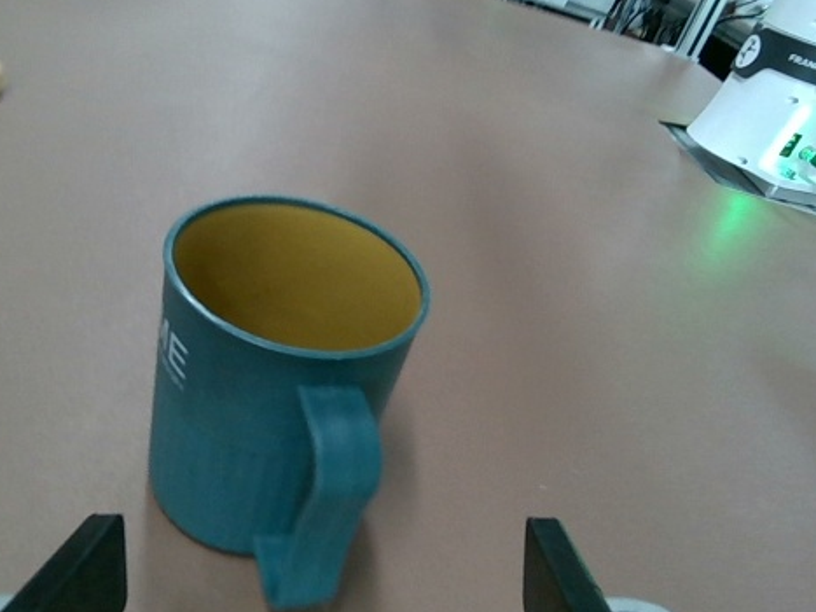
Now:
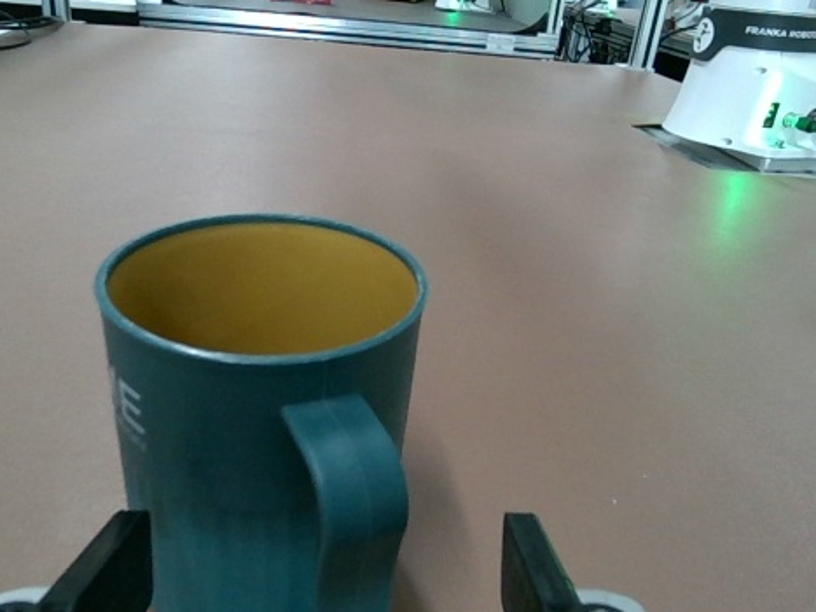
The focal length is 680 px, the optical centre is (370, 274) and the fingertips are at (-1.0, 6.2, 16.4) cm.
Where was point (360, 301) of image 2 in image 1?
[371, 291]
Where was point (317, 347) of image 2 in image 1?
[332, 340]
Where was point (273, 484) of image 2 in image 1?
[278, 437]
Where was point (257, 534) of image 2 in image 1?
[257, 468]
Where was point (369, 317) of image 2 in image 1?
[376, 316]
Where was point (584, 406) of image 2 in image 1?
[539, 399]
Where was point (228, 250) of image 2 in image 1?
[267, 224]
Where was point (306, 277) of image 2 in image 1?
[330, 260]
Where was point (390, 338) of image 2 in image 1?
[391, 348]
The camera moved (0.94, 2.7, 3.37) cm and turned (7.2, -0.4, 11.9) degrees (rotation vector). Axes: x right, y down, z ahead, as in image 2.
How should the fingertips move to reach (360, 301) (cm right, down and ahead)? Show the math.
In image 1: (371, 291)
Lens distortion: small
With the camera's turn undone = (371, 291) rotated by (-7.2, 0.4, -11.9) degrees = (388, 376)
Disparity in y = 376 - 301 = 75 px
Pixels from centre = 376 - 274 = 102 px
Depth = (focal length * move down - pixels from centre * move ahead) / disparity = (680 * 2.7 - 102 * 3.37) / 75 = (1836 - 343.74) / 75 = 1492.26 / 75 = 19.9 cm
Right of the camera = (x - centre x) * depth / focal length = (360 - 370) * 19.9 / 680 = -0.3 cm
Down from the camera = (y - centre y) * depth / focal length = (301 - 274) * 19.9 / 680 = 0.8 cm
From the fingertips = (right, down, depth) - fingertips = (-0.3, 0.8, 19.9) - (-1.0, 6.2, 16.4) = (0.7, -5.4, 3.5) cm
Is that point where the fingertips would close? no
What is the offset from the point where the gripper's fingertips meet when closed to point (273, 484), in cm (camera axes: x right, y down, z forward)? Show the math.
In image 1: (278, 437)
Lens distortion: small
With the camera's turn undone = (278, 437) rotated by (-7.2, 0.4, -11.9) degrees = (325, 546)
Disparity in y = 546 - 484 = 62 px
Pixels from centre = 546 - 274 = 272 px
Depth = (focal length * move down - pixels from centre * move ahead) / disparity = (680 * 2.7 - 272 * 3.37) / 62 = (1836 - 916.64) / 62 = 919.36 / 62 = 14.8 cm
Right of the camera = (x - centre x) * depth / focal length = (273 - 370) * 14.8 / 680 = -2.1 cm
Down from the camera = (y - centre y) * depth / focal length = (484 - 274) * 14.8 / 680 = 4.6 cm
From the fingertips = (right, down, depth) - fingertips = (-2.1, 4.6, 14.8) - (-1.0, 6.2, 16.4) = (-1.1, -1.6, -1.6) cm
Is that point where the fingertips would close? maybe
